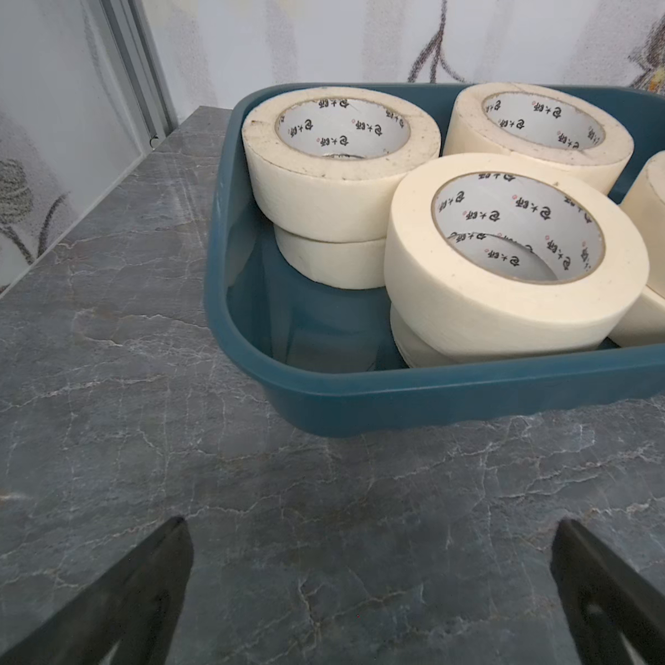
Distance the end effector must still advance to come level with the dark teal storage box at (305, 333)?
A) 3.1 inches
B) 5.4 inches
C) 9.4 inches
B
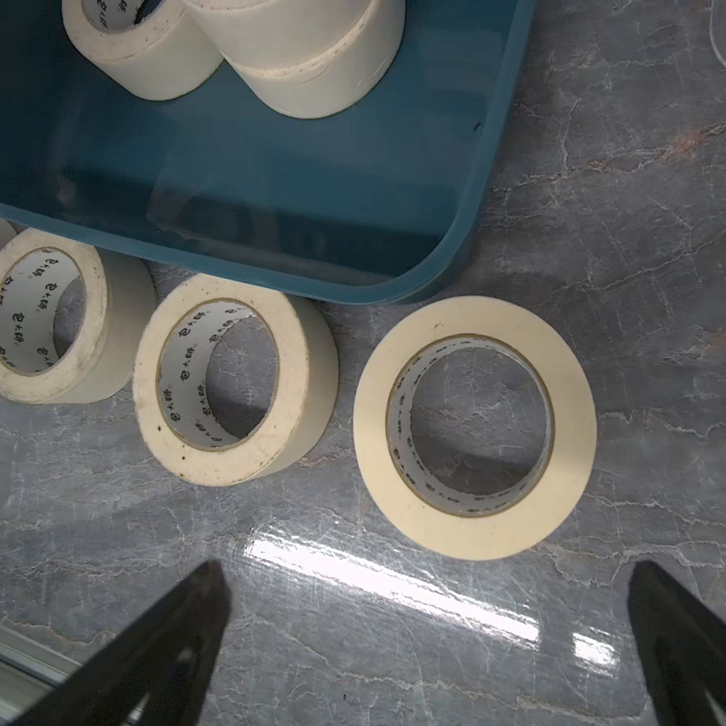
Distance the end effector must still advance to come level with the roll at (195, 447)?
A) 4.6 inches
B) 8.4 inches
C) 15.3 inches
A
